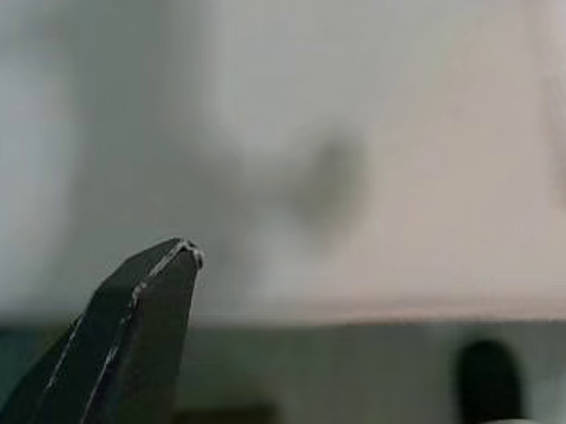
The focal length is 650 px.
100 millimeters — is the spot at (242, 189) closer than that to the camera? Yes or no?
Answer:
No
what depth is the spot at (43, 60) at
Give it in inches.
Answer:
11.2 inches
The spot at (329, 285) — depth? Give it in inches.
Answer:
10.1 inches
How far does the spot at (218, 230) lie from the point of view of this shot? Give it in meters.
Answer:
0.268 meters
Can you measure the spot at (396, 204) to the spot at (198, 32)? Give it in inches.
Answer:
4.2 inches
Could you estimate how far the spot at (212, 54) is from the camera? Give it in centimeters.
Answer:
26.3 centimeters
